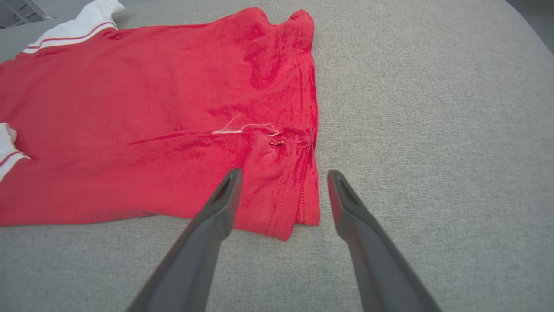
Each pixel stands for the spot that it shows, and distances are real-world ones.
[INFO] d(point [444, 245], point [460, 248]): 12 mm.
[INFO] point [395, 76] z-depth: 220 mm.
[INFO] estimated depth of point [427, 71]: 221 mm.
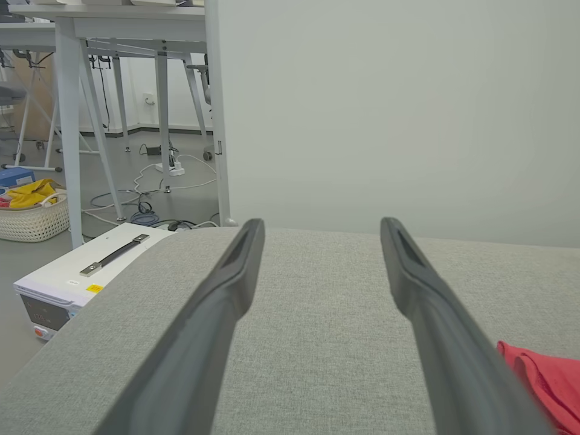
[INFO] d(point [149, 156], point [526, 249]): 2415 mm.
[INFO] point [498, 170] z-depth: 644 mm.
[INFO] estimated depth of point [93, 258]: 795 mm.
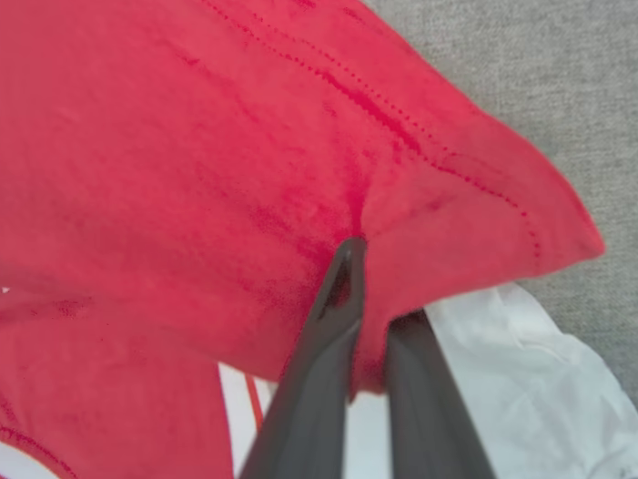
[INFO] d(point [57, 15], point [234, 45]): 61 mm.
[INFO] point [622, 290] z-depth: 115 mm.
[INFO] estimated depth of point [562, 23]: 105 mm.
